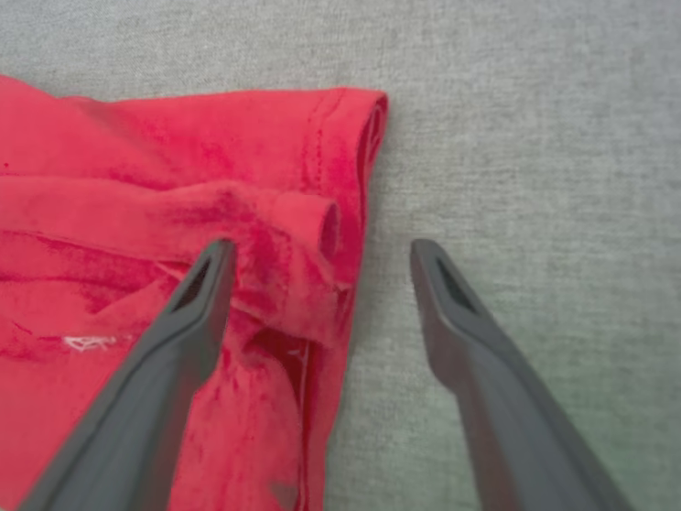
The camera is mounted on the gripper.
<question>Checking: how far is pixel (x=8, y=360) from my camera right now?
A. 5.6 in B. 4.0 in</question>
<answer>A.</answer>
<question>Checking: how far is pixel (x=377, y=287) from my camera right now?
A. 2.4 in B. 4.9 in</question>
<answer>B.</answer>
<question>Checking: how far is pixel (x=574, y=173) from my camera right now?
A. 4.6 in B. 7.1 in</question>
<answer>A.</answer>
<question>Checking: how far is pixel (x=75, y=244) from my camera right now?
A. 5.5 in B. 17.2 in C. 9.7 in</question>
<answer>A.</answer>
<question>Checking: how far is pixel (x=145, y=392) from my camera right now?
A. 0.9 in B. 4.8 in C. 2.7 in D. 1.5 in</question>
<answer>C.</answer>
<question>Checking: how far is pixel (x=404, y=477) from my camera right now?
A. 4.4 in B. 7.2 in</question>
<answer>A.</answer>
